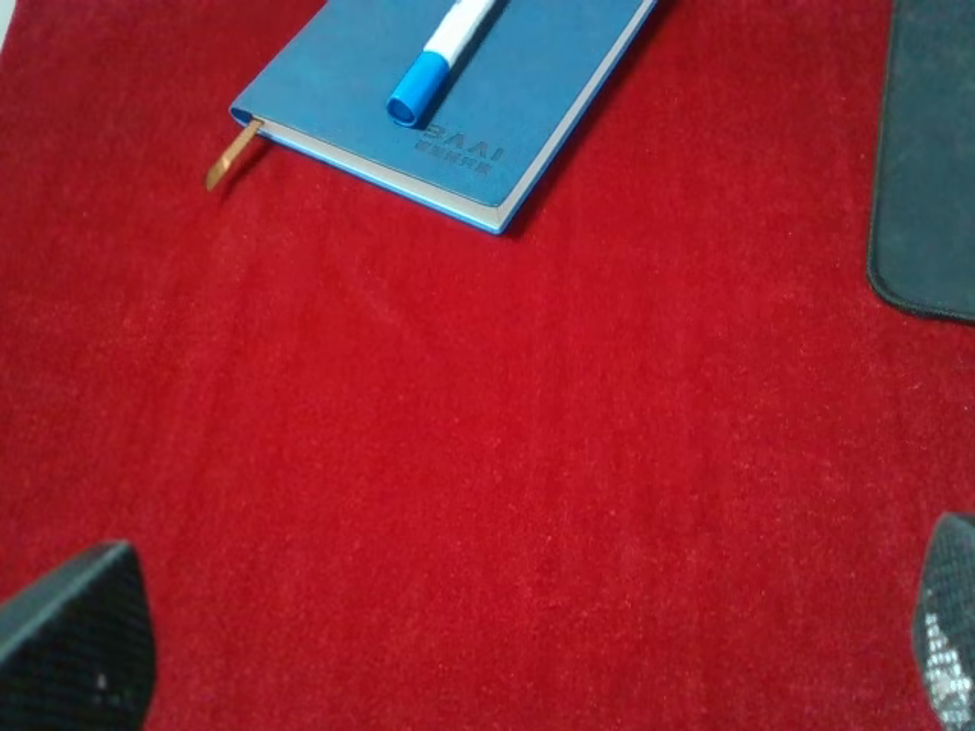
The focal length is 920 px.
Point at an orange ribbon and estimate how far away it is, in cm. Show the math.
Location: (232, 154)
Edge pixels: (206, 186), (258, 120)
Span in pixels = sqrt((258 - 206)^2 + (186 - 120)^2) = 84 px
Actual span ≈ 4.3 cm
Depth = focal length * actual span / span in pixels = 920 * 4.3 / 84 = 47.1 cm
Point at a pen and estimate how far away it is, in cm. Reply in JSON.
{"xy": [436, 70], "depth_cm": 46.4}
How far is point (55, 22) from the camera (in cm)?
56.0
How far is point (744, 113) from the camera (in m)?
0.490
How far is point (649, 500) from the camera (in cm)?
37.5
